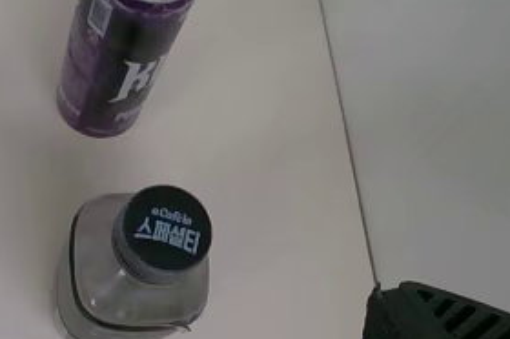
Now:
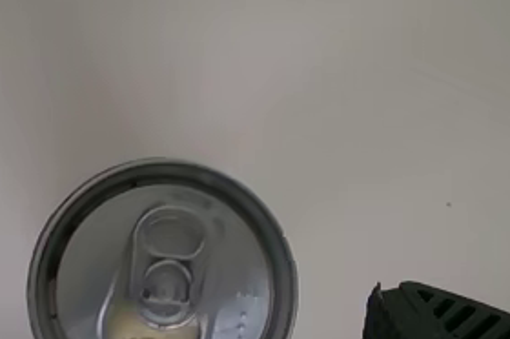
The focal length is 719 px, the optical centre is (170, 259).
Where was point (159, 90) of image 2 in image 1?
hidden
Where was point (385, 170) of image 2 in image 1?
[242, 50]
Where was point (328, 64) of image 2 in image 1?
out of view
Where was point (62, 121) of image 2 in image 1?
[53, 15]
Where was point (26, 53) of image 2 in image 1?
out of view
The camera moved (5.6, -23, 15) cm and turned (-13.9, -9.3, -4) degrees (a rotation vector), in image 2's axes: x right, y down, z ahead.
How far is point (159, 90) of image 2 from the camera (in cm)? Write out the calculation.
In image 1: hidden, so can't triangulate
Depth ≈ 29.9 cm
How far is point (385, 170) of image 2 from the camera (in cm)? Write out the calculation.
In image 1: (242, 50)
Lens distortion: small
Corrected for the turn = (242, 50) rotated by (13.9, 9.3, 4) degrees = (402, -158)
Shift in y = -158 − 170 = -328 px
Pixels from centre = -158 − 259 = -417 px
Depth = (focal length × move down − pixels from centre × move ahead) / shift = (719 × (-23) − (-417) × 15) / (-328) = (-16537 − (-6255)) / (-328) = -10282 / (-328) = 31.3 cm
